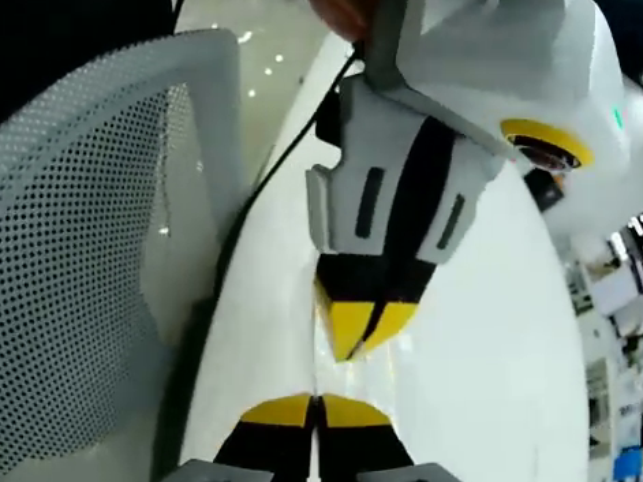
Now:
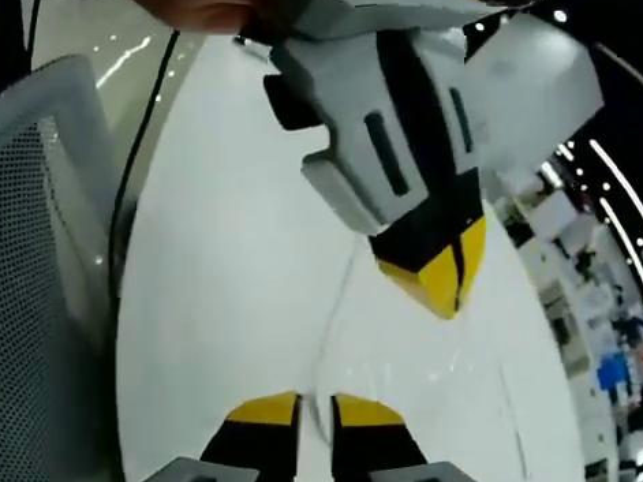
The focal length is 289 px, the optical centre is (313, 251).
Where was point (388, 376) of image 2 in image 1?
[445, 426]
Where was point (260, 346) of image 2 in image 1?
[344, 377]
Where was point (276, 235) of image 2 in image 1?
hidden
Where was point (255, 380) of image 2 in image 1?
hidden
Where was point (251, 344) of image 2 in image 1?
[337, 374]
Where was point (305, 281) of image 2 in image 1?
hidden
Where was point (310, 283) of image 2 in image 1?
hidden
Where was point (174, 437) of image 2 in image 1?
hidden
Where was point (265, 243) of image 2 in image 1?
hidden
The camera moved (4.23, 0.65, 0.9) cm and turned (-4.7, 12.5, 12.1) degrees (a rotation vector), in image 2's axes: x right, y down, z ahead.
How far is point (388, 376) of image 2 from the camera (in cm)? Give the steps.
In image 1: (445, 426)
Lens distortion: too large to triangulate
Depth ≈ 30.7 cm
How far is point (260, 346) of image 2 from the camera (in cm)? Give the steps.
In image 1: (344, 377)
Lens distortion: too large to triangulate
Depth ≈ 24.2 cm
